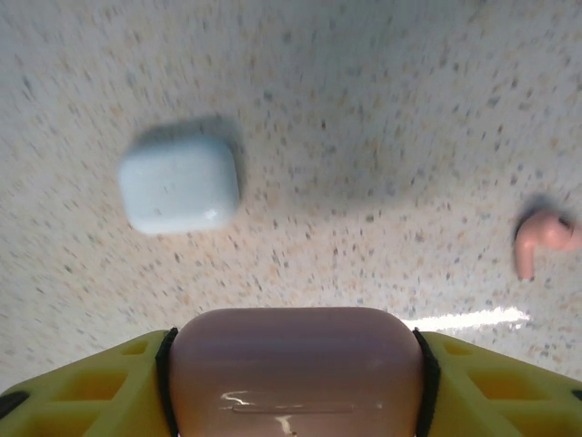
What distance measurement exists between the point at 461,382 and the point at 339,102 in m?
0.13

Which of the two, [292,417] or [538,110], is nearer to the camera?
[292,417]

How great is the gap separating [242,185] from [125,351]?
110 mm

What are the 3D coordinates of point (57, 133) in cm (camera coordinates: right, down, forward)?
(-12.9, -4.9, 19.4)

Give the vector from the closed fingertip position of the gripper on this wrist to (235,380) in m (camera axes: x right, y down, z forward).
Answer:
(-0.013, -0.003, -0.022)

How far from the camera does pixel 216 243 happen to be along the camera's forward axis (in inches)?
7.32

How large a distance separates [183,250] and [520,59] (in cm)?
17.8

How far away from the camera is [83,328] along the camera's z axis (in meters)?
0.22

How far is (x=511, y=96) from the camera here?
14.6 centimetres

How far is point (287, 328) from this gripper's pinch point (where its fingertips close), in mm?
22

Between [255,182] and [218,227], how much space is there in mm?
31

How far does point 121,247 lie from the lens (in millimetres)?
199

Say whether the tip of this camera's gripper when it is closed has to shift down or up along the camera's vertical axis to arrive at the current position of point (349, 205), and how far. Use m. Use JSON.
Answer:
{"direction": "up", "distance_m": 0.043}

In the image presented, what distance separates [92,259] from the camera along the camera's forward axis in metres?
0.20

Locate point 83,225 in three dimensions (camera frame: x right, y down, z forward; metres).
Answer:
(-0.119, 0.002, 0.202)

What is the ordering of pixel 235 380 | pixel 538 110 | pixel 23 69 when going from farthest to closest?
1. pixel 23 69
2. pixel 538 110
3. pixel 235 380

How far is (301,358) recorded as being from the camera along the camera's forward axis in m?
0.07

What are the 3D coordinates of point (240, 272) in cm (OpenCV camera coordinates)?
(-2.7, 2.6, 18.6)

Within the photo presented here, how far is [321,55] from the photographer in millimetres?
158

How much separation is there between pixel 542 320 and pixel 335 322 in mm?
136

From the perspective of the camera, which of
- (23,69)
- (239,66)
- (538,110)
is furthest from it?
(23,69)

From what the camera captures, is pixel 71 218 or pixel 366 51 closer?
pixel 366 51

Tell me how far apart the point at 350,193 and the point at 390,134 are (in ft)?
0.10

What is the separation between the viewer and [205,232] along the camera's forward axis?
0.19 m

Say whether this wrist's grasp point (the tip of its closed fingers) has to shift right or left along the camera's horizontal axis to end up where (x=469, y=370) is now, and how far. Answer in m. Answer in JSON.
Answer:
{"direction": "right", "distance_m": 0.033}

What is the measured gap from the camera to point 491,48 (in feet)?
0.47

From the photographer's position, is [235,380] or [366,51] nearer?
[235,380]
